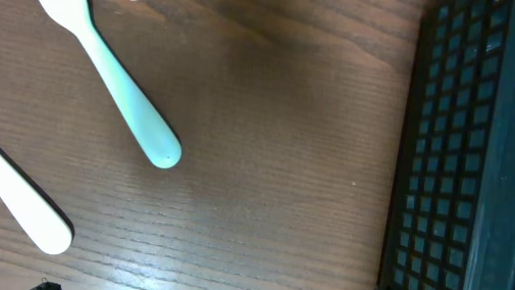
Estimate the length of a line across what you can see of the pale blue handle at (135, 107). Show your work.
Real size: about 10.2 cm
Edges: (85, 32), (173, 164)
Size in pixels = sqrt((173 - 85)^2 + (164 - 32)^2) = 159 px
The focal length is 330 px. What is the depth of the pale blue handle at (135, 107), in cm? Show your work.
Depth = focal length * real size / size in pixels = 330 * 10.2 / 159 = 21.2 cm
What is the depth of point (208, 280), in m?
0.23
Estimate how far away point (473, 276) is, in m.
0.16
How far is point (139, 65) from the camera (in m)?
0.22
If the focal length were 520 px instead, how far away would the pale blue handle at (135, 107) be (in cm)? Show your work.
Depth = focal length * real size / size in pixels = 520 * 10.2 / 159 = 33.4 cm
